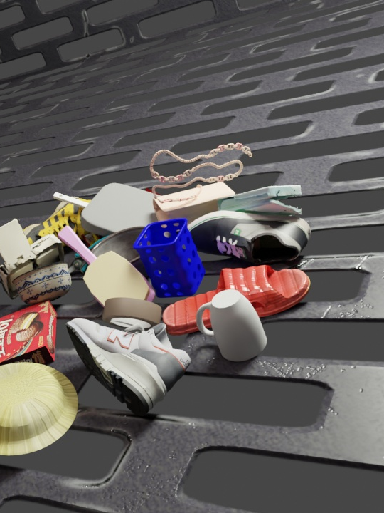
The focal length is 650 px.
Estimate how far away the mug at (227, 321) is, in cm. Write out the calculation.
Endpoints: (213, 296), (261, 352)
Real size ≈ 10.9 cm
Size in pixels = √((261 - 213)² + (352 - 296)²) = 74 px
Depth = focal length · real size / size in pixels = 650 · 10.9 / 74 = 95.7 cm
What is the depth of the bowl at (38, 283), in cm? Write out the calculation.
Endpoints: (17, 293), (71, 276)
Real size ≈ 11.2 cm
Size in pixels = √((71 - 17)² + (293 - 276)²) = 57 px
Depth = focal length · real size / size in pixels = 650 · 11.2 / 57 = 127.7 cm
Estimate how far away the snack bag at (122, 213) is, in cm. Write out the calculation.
Endpoints: (80, 215), (153, 199)
Real size ≈ 16.3 cm
Size in pixels = √((153 - 80)² + (215 - 199)²) = 75 px
Depth = focal length · real size / size in pixels = 650 · 16.3 / 75 = 141.3 cm
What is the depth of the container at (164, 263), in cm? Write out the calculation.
Endpoints: (156, 221), (184, 297)
Real size ≈ 14.3 cm
Size in pixels = √((184 - 156)² + (297 - 221)²) = 81 px
Depth = focal length · real size / size in pixels = 650 · 14.3 / 81 = 114.8 cm
